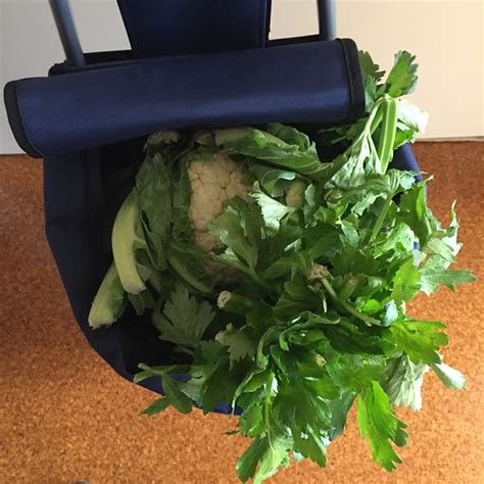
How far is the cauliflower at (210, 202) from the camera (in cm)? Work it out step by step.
Endpoints: (215, 154), (217, 248)
True size ~ 10.9 cm
Size in the image = sqrt((217 - 215)**2 + (248 - 154)**2) = 94 px
Focal length ~ 720 px
Depth = focal length * true size / size in the image = 720 * 10.9 / 94 = 83.5 cm
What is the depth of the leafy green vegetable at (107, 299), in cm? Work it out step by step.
Endpoints: (116, 269), (89, 326)
True size ~ 7.1 cm
Size in the image = sqrt((116 - 89)**2 + (326 - 269)**2) = 63 px
Depth = focal length * true size / size in the image = 720 * 7.1 / 63 = 81.1 cm
